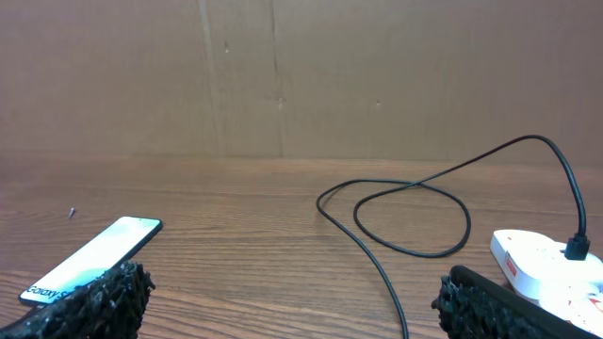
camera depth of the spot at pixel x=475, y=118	551 millimetres
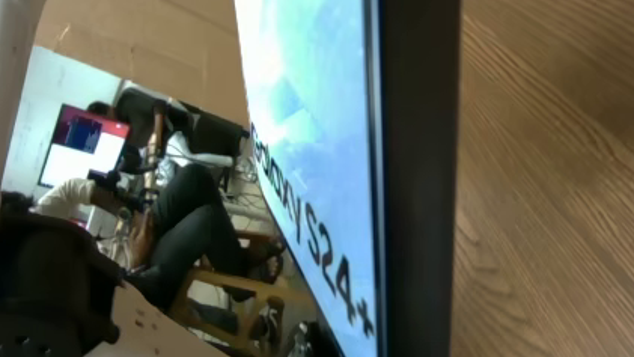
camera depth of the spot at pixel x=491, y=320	455 millimetres
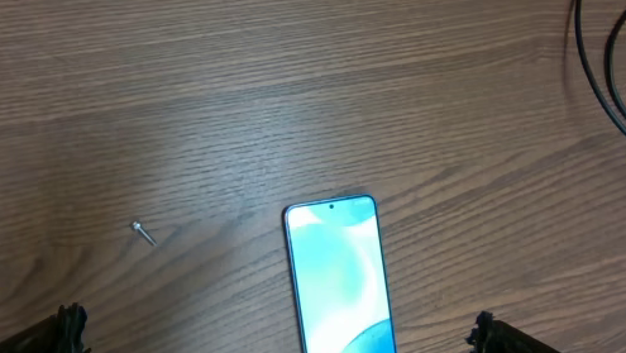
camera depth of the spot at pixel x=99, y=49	280 millimetres
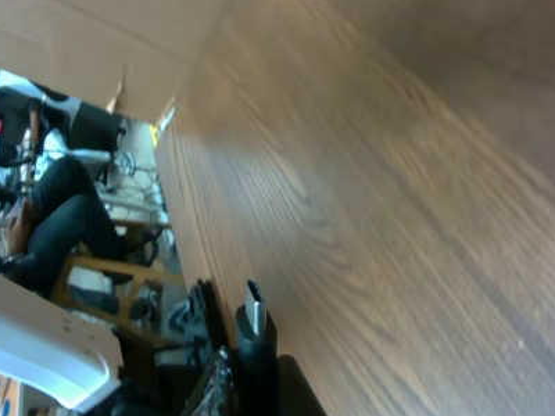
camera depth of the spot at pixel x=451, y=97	377 millimetres
